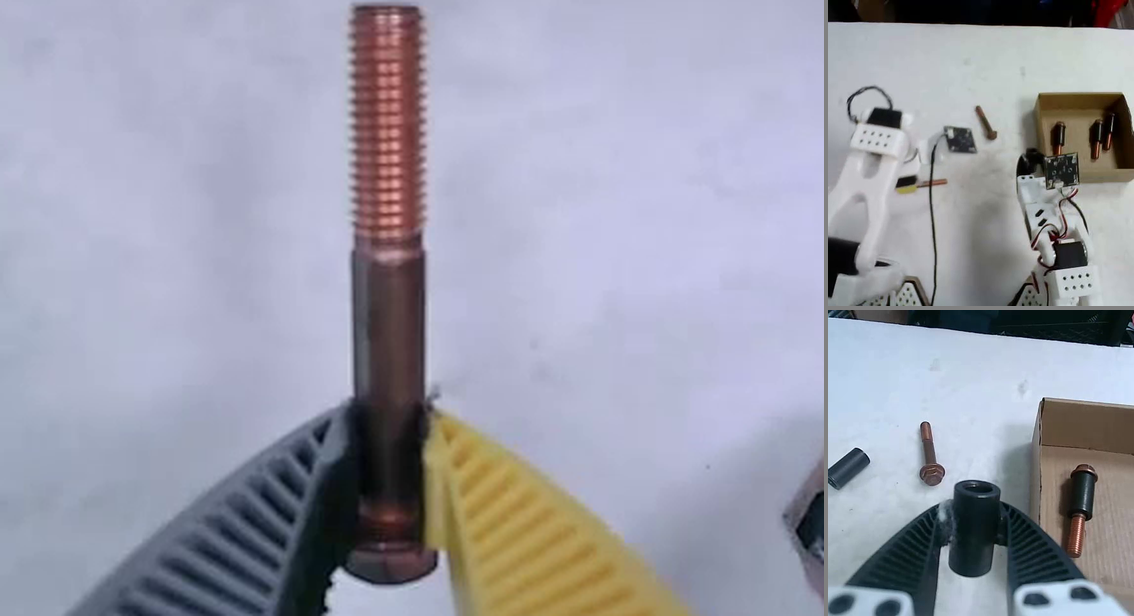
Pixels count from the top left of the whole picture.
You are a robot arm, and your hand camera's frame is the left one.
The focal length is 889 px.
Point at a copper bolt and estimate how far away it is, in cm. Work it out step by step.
Pixel: (388, 250)
Endpoints: (391, 5), (391, 584)
Size in pixels = 584 - 5 = 579 px
Real size ≈ 7.7 cm
Distance from the camera = focal length * real size / size in pixels = 889 * 7.7 / 579 = 11.8 cm
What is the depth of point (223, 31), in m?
0.17
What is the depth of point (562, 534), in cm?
10.4
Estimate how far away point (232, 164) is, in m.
0.18
